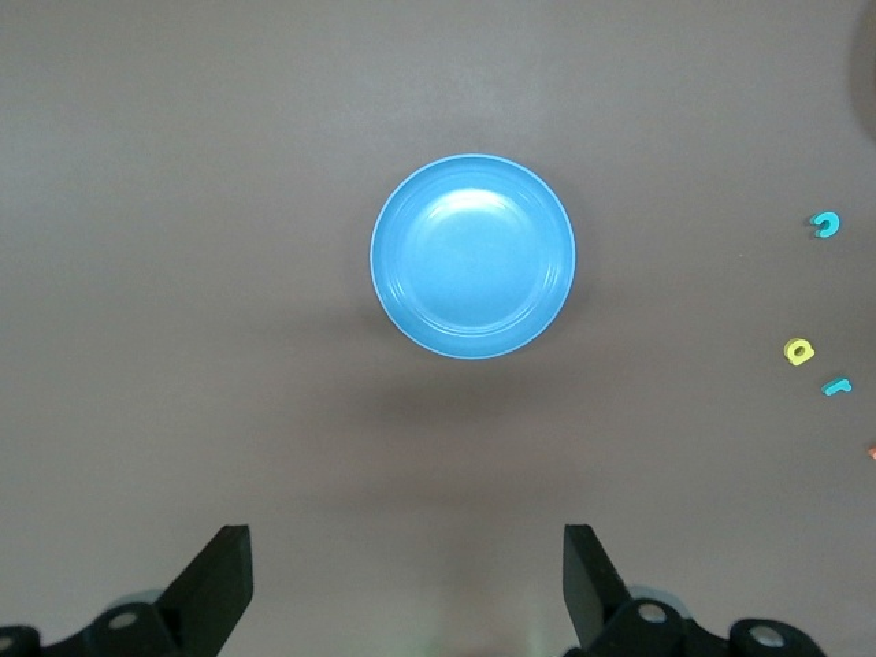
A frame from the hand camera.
Camera frame vertical offset sign from the gripper axis for the blue plate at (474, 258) = up
forward reach from the fingertips to the blue plate = 374 mm
sideways alignment to the blue plate = 41 mm to the right
